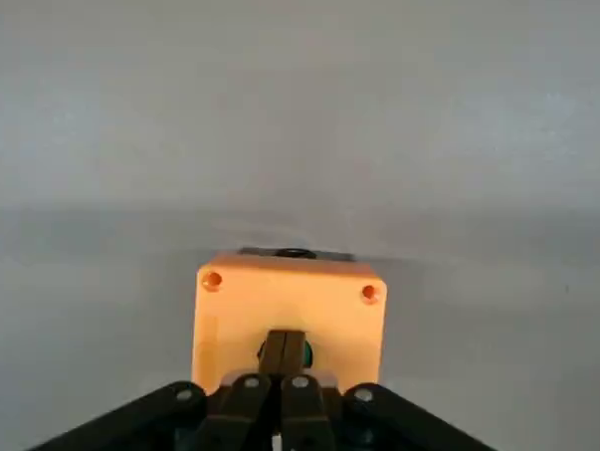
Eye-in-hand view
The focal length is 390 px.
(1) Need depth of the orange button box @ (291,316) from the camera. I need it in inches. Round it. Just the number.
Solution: 7
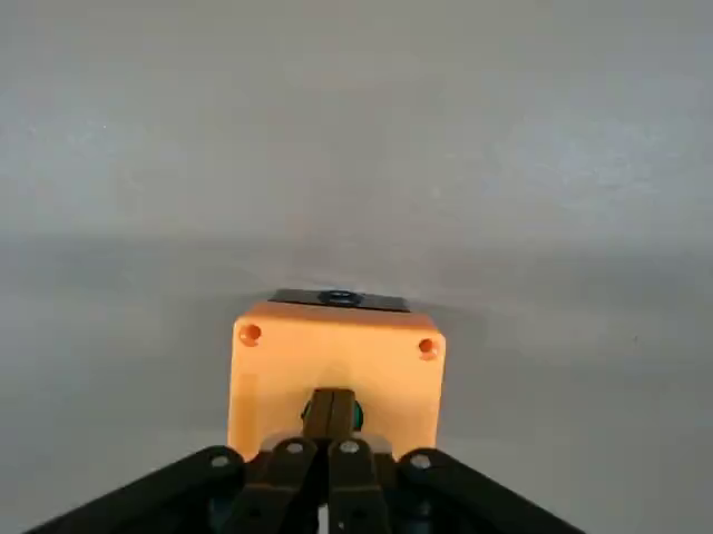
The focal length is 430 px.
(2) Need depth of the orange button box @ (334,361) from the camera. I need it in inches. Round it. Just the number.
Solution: 6
